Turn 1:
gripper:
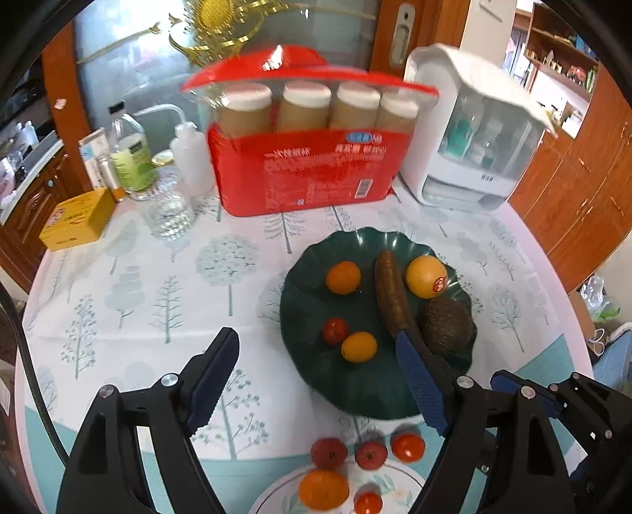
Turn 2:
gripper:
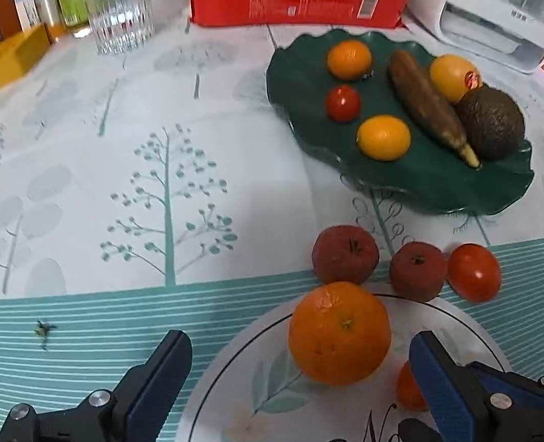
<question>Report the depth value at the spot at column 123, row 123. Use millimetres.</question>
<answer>230 mm</answer>
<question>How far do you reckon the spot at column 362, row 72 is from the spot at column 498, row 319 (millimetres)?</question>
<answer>222 mm</answer>
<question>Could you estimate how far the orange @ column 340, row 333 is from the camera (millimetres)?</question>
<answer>115 mm</answer>
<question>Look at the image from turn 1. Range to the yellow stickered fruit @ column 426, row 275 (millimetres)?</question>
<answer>266 mm</answer>
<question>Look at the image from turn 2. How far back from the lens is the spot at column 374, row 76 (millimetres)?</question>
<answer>266 mm</answer>
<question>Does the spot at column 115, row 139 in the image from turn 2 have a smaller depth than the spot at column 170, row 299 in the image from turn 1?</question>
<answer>yes</answer>
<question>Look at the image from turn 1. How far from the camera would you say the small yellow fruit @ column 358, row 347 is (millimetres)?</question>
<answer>225 mm</answer>
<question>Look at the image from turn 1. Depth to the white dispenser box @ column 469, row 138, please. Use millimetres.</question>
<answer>323 mm</answer>
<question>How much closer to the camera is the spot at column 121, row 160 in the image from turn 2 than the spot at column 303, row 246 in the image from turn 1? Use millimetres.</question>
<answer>125 mm</answer>
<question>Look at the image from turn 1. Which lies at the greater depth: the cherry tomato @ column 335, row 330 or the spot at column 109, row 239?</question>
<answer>the spot at column 109, row 239</answer>
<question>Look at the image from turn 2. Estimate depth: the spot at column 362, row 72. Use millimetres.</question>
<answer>245 mm</answer>
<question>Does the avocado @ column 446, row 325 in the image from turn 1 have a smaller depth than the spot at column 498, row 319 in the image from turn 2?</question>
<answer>no</answer>
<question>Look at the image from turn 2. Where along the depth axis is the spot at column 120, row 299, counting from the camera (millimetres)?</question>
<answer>154 mm</answer>
